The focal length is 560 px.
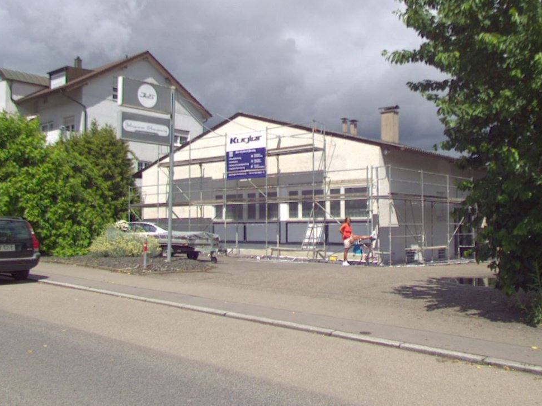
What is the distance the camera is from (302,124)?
2251 centimetres

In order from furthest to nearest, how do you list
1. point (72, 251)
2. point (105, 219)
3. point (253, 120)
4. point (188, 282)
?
point (253, 120) → point (105, 219) → point (72, 251) → point (188, 282)

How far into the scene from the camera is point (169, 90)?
16014mm

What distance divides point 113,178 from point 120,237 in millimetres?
14801

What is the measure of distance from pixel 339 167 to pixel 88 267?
1085cm

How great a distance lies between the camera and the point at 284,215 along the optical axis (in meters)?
24.3

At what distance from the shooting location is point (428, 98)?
1021 cm

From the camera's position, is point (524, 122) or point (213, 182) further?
point (213, 182)

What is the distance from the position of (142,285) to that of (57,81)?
108ft

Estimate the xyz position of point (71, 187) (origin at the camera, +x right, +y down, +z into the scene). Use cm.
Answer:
(-686, -51, 1929)

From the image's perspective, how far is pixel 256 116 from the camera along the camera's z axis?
25.5m

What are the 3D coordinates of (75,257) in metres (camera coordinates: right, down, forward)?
(-6.19, 1.69, 17.85)

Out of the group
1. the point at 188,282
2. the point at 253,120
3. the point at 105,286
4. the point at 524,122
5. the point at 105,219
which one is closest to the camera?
the point at 524,122

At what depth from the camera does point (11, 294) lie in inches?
436

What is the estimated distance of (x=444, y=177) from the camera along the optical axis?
2543cm

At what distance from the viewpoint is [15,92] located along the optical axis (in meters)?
41.8

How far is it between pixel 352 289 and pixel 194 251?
9.19 metres

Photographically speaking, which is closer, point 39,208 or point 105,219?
point 39,208

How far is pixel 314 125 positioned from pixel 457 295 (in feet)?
41.8

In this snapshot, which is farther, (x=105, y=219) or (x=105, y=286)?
(x=105, y=219)

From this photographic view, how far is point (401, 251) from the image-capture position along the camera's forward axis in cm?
2232

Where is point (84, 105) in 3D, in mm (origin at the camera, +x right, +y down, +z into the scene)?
(-12905, -6541, 38717)

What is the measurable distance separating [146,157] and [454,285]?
3333 centimetres
